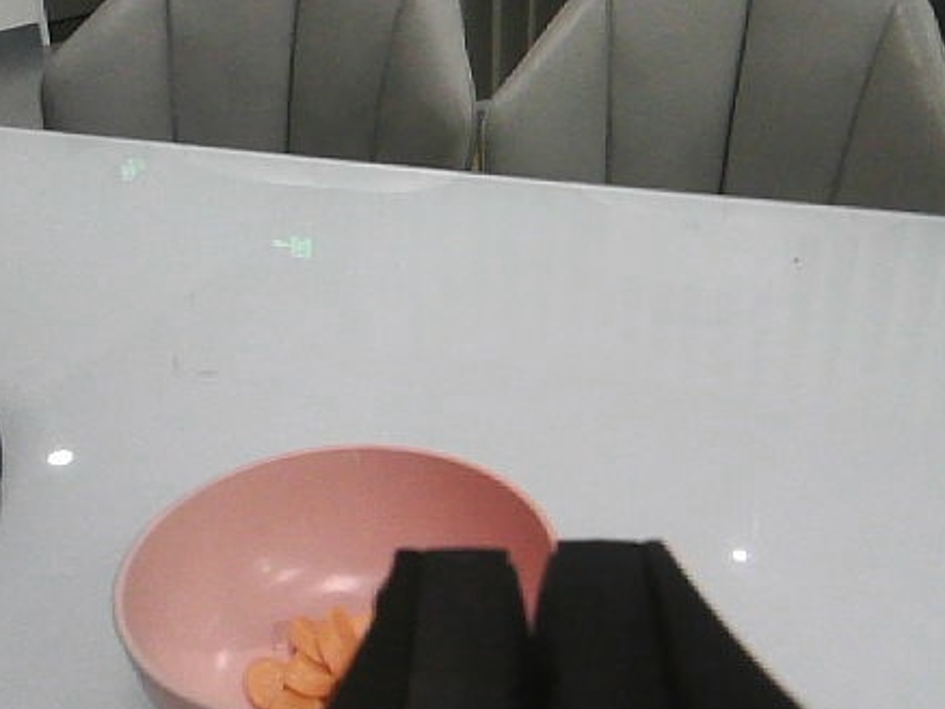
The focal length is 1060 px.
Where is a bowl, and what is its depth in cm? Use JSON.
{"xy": [293, 534], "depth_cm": 40.0}
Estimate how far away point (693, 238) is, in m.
0.775
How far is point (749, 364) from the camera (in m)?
0.593
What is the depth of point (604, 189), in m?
0.880
